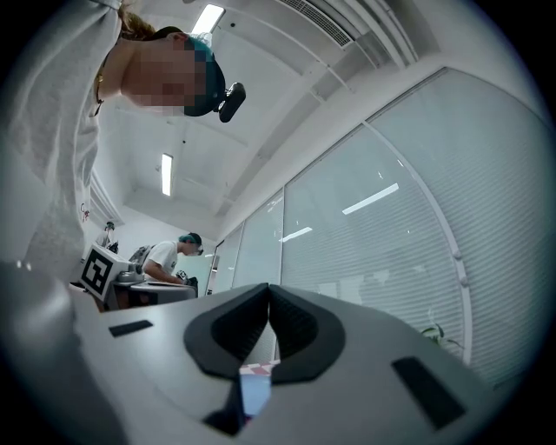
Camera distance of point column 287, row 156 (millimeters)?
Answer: 1850
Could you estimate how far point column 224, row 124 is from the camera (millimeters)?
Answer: 1859
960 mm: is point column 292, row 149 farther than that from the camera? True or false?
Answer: true
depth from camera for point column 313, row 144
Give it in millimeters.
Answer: 1399
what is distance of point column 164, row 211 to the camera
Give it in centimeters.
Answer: 305.2
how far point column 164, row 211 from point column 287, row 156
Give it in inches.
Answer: 138.7
